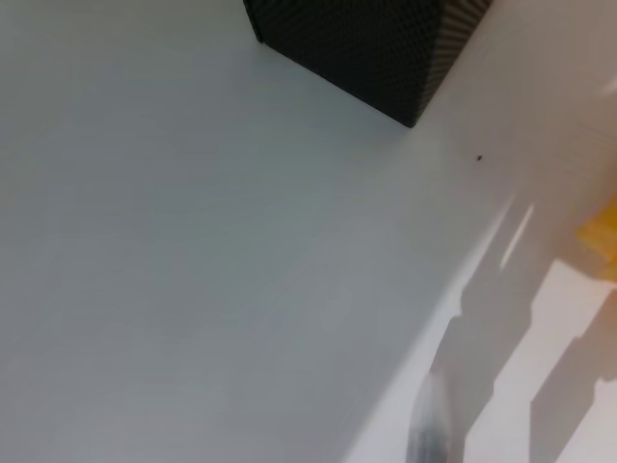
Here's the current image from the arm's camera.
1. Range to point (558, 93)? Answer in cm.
I'd say 22.0 cm.
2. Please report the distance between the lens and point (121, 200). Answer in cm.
The camera is 22.5 cm from point (121, 200).
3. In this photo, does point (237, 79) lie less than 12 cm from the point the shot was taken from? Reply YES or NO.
NO
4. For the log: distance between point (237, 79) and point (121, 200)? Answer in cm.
Approximately 6.5 cm.
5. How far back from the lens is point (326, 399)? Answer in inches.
About 8.1 in from the camera.
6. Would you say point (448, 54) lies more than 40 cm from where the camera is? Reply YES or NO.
NO
